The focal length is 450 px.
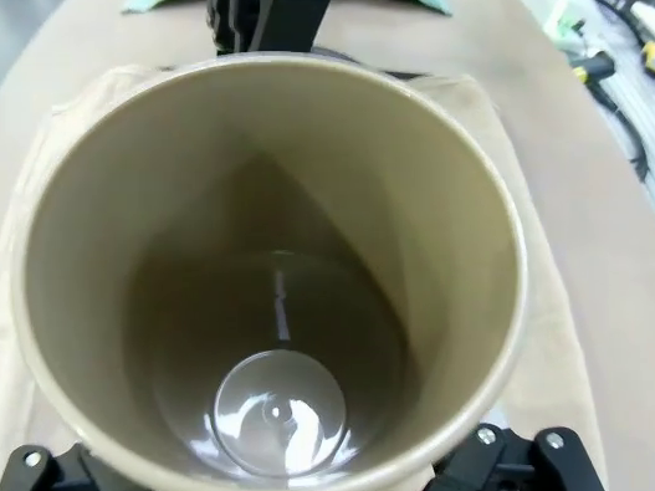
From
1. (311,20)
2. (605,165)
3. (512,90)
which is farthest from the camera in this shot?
(512,90)

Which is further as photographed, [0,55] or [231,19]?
[0,55]

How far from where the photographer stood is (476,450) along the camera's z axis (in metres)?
0.090

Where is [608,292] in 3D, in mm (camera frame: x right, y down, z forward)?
(195, 33, 270)

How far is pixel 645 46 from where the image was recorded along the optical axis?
0.754m

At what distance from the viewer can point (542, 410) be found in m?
0.205

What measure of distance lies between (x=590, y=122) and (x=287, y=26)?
334 mm

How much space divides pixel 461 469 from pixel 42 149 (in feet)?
1.138

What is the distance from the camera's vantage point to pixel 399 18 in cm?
43.7

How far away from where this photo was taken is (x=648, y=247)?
296mm

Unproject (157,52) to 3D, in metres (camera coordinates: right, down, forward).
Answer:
(-0.156, -0.177, 0.369)

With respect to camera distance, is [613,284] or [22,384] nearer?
[22,384]

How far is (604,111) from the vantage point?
63.8 centimetres

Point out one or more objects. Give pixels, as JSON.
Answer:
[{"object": "tan tumbler", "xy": [269, 270]}]

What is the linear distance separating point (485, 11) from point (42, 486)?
0.582m

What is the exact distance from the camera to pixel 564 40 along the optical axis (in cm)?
71.9

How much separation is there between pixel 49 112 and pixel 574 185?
0.437 m

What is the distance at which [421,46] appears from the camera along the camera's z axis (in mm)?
408
